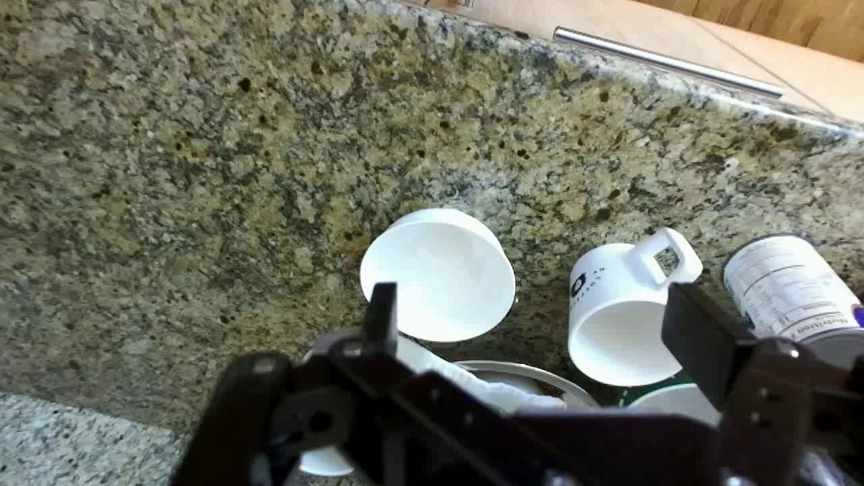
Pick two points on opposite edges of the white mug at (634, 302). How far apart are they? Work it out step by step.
Actual size ≈ 11.6 cm
Edges: (633, 385), (636, 244)
Apparent size = √((636 − 633)² + (385 − 244)²) = 141 px
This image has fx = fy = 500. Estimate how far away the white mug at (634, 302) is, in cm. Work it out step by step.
Distance from the camera = focal length × actual size / apparent size = 500 × 11.6 / 141 = 41.1 cm
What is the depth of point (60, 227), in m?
0.501
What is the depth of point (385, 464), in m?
0.099
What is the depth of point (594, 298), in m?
0.374
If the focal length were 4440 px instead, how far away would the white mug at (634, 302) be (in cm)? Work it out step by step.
Distance from the camera = focal length × actual size / apparent size = 4440 × 11.6 / 141 = 365.3 cm
